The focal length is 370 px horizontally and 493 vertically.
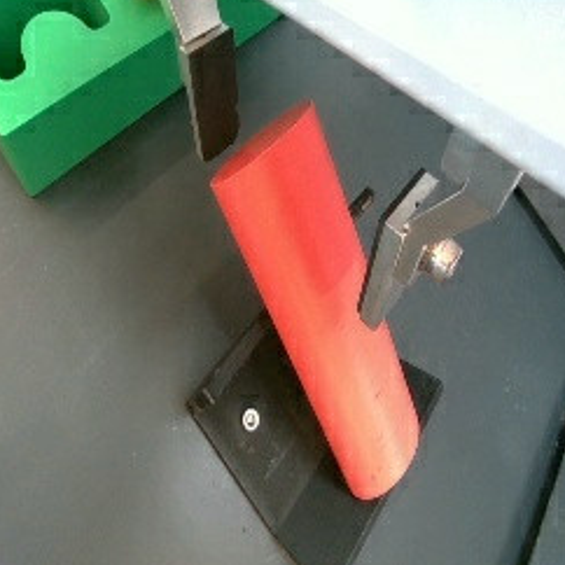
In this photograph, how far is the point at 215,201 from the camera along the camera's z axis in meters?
0.249

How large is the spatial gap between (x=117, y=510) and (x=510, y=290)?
1.092 ft

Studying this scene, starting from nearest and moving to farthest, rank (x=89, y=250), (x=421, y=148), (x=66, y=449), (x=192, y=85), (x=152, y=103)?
(x=192, y=85), (x=66, y=449), (x=89, y=250), (x=152, y=103), (x=421, y=148)

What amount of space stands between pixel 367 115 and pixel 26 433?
296mm

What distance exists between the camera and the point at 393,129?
0.322m

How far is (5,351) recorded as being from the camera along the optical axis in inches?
7.39

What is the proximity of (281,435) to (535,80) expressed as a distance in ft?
0.629

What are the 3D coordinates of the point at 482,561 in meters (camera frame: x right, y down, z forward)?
(0.141, 0.148, 0.259)

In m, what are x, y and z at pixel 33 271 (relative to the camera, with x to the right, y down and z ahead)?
(-0.141, -0.005, 0.201)

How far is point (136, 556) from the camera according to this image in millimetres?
188

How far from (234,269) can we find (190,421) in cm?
7.8

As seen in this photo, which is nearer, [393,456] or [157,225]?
[393,456]

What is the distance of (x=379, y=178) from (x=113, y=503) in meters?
0.256

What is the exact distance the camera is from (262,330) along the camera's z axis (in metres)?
0.177

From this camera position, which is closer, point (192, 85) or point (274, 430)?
point (192, 85)

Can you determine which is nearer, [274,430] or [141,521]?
[141,521]

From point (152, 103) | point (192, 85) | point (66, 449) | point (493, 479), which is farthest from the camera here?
point (493, 479)

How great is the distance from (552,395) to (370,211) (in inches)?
7.89

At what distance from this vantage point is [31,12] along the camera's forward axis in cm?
20.1

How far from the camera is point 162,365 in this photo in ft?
0.702

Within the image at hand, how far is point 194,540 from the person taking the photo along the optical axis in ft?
0.655

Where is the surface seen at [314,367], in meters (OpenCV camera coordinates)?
(0.015, 0.030, 0.170)

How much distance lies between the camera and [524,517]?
0.279 metres
